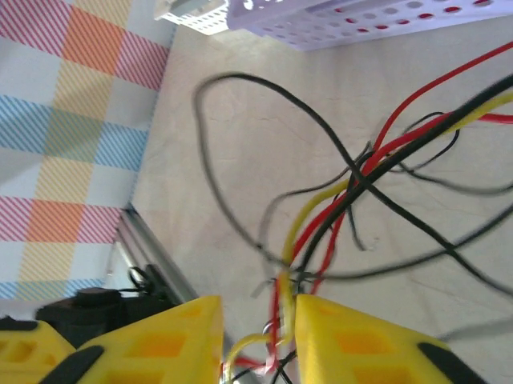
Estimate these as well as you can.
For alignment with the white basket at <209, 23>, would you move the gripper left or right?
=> Left, that's it.
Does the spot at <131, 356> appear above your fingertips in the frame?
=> No.
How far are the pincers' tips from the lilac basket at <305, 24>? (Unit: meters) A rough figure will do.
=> About 0.22 m.
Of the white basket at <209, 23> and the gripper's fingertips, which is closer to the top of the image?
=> The white basket at <209, 23> is nearer the top of the image than the gripper's fingertips.
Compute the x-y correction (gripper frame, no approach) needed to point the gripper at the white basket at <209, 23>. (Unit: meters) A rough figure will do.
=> Move the gripper 0.06 m to the left and 0.09 m up.
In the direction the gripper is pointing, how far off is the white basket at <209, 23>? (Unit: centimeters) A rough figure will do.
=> 40 cm from the fingertips.
